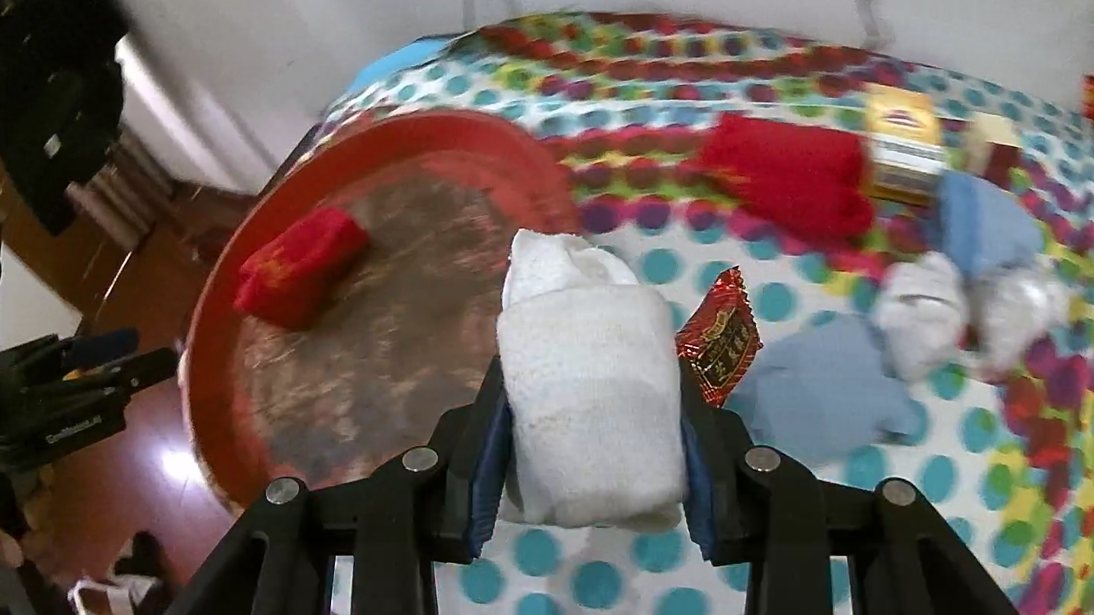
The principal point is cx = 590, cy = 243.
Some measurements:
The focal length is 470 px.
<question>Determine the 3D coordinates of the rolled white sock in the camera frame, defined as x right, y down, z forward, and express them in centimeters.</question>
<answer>0.1, 2.8, 9.8</answer>
